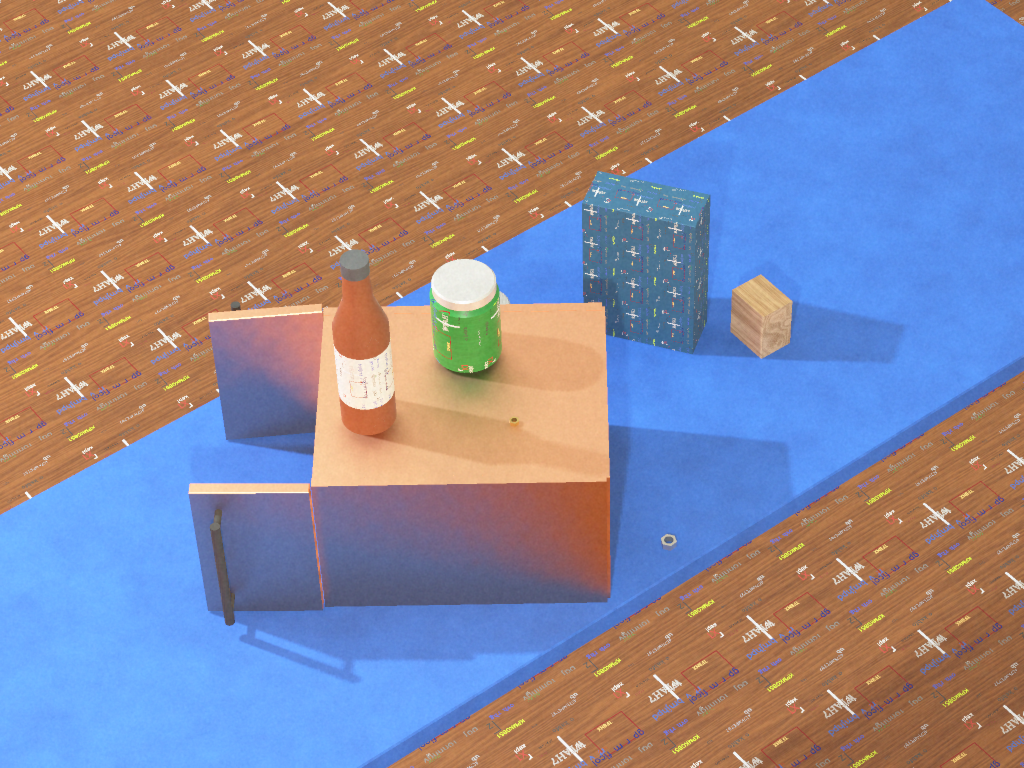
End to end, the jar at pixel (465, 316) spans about 0.12 metres.
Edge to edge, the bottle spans 0.06 metres.
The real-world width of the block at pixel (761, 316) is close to 0.09 metres.
